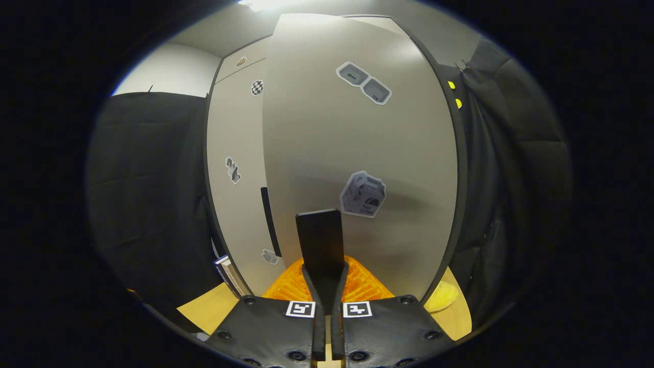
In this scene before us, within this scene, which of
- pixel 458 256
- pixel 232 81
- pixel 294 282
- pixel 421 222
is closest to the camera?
pixel 294 282

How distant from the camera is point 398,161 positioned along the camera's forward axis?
19.3 cm

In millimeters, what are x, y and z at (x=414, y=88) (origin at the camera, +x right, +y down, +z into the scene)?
(127, -167, 177)

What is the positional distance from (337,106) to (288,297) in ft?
0.645

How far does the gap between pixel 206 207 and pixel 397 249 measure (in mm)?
1163

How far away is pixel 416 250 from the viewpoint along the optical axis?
221 mm

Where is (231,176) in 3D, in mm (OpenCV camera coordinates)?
(-217, -28, 325)

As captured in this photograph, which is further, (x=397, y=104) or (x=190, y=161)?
(x=190, y=161)

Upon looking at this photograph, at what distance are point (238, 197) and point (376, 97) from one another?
0.339 meters

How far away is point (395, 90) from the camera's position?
176 mm

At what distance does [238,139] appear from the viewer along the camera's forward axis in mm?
302

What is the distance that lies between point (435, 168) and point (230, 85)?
0.497m

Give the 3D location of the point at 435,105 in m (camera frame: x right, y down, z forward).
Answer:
(0.164, -0.144, 0.183)

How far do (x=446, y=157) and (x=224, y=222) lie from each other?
534 mm

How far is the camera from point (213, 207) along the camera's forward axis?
0.400 metres

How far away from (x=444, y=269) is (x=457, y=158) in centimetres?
23.1

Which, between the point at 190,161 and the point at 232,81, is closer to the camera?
the point at 232,81

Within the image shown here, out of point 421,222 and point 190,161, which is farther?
point 190,161

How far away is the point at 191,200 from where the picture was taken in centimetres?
80.6

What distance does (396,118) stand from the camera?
0.183 metres

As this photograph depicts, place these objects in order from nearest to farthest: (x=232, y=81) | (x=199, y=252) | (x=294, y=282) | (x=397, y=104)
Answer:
(x=294, y=282) < (x=397, y=104) < (x=232, y=81) < (x=199, y=252)

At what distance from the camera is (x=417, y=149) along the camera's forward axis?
194 mm

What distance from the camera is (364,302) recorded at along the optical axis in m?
0.066
